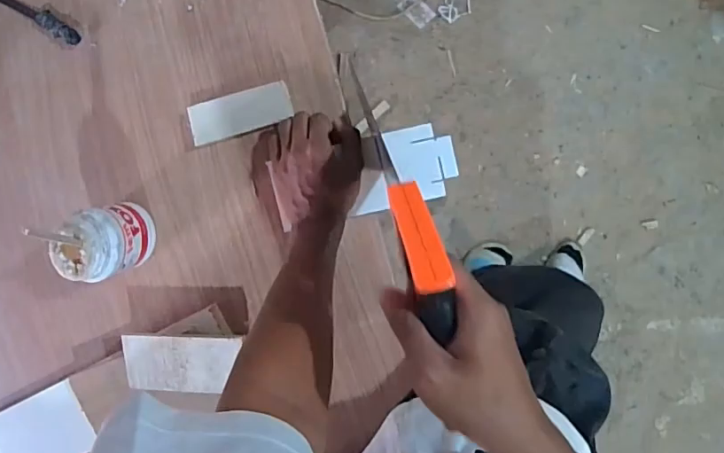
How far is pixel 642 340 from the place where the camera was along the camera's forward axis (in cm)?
136.2

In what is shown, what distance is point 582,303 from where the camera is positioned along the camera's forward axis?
80.0cm

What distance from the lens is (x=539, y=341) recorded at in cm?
55.5

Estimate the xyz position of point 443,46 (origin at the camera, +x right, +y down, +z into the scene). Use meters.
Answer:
(0.203, -0.453, 1.312)

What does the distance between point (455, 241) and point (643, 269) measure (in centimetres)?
53.2

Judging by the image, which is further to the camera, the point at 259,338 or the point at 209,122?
the point at 209,122

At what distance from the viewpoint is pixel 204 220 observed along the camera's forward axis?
629mm

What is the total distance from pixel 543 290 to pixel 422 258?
58.4 cm

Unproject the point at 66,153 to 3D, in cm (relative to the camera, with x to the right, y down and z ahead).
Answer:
(-38.4, -9.6, 63.0)

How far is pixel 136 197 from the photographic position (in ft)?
2.06

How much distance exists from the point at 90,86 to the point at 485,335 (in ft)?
1.89

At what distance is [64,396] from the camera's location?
0.63m

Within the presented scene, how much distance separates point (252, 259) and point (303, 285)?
0.666ft

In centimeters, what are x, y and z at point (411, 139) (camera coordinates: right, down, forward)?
(5.3, -9.4, 58.1)

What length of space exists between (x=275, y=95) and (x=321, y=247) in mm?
190

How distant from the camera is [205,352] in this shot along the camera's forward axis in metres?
0.58

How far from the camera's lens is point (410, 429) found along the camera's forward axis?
48.6cm

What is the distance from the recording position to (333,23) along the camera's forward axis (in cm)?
131.1

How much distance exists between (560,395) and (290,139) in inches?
14.96
